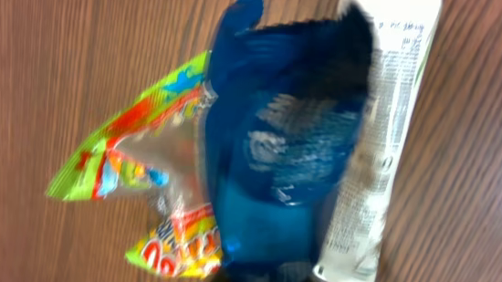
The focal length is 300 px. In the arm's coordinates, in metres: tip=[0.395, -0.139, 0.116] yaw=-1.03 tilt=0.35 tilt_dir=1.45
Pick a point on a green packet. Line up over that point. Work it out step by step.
Green packet: pixel (100, 173)
Going straight down, the gripper lands at: (309, 167)
Error right in the picture: about -0.130 m
Error up in the picture: about 0.000 m
Picture right, in the arm's axes = (cos(yaw), sin(yaw)) = (cos(-1.03), sin(-1.03)) = (0.515, -0.857)
Picture up, in the arm's axes = (-sin(yaw), cos(yaw)) = (0.857, 0.515)
Move = error right * picture right + error up * picture up = -0.130 * (0.515, -0.857) + 0.000 * (0.857, 0.515) = (-0.067, 0.111) m
New position = tip + move = (0.395, -0.139) + (-0.067, 0.111) = (0.328, -0.028) m
Length of the move = sqrt((-0.067)^2 + 0.111^2) = 0.130 m
Lined up already (within 0.02 m)? 0.130 >= 0.02, so no
